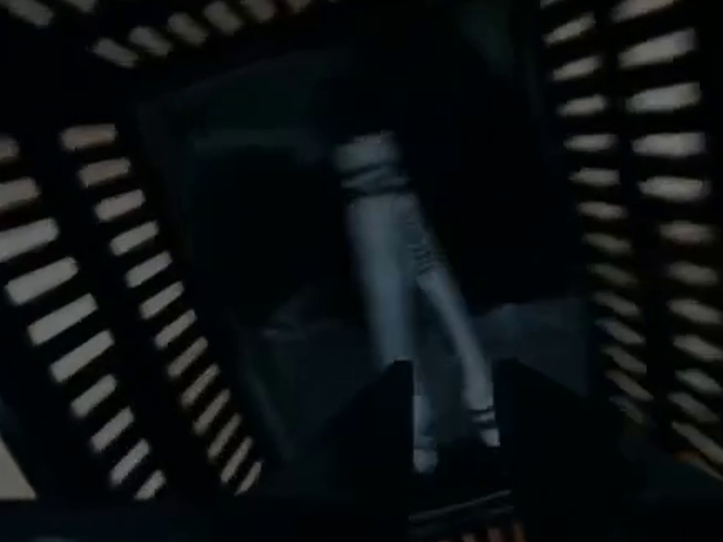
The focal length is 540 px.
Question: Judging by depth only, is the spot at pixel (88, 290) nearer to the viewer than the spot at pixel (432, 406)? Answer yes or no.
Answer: Yes.

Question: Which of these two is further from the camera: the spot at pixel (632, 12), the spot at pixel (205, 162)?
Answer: My answer is the spot at pixel (205, 162).

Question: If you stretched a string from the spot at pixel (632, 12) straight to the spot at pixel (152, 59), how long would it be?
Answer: approx 9.0 centimeters

